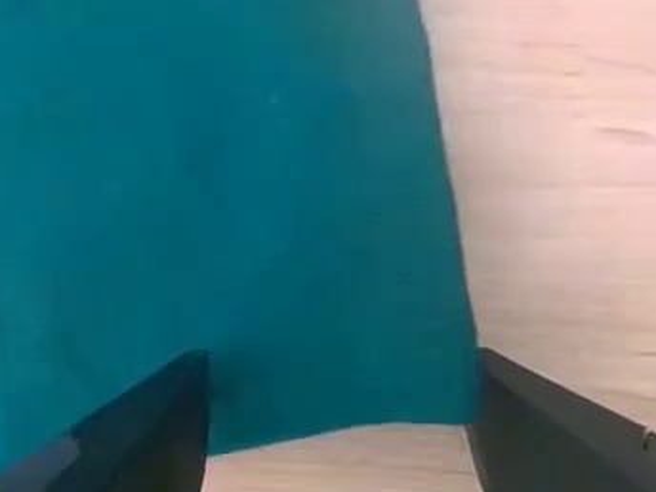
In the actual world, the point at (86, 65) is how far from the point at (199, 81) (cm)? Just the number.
2.1

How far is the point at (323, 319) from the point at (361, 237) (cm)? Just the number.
1.5

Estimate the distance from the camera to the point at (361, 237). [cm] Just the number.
10.3

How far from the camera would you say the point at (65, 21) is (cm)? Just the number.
10.8

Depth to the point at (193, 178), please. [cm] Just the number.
10.7

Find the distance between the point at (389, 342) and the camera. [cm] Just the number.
10.4

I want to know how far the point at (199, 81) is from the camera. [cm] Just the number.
10.5

